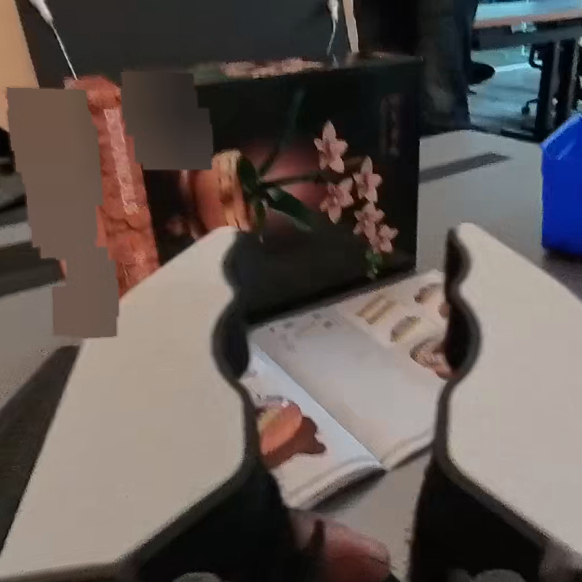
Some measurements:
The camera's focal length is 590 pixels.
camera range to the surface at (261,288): 47 cm
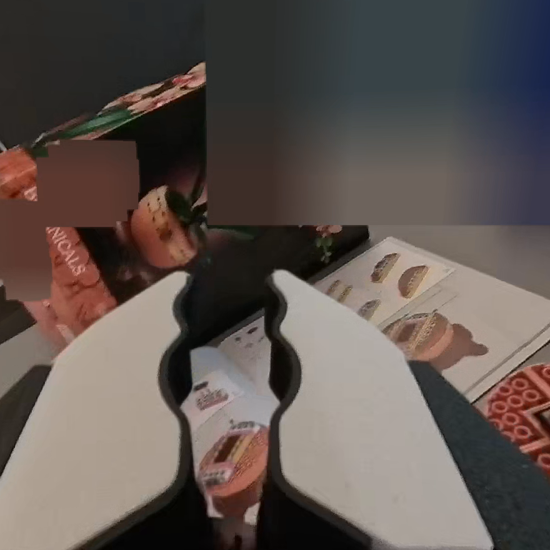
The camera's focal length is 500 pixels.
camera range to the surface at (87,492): 7 cm
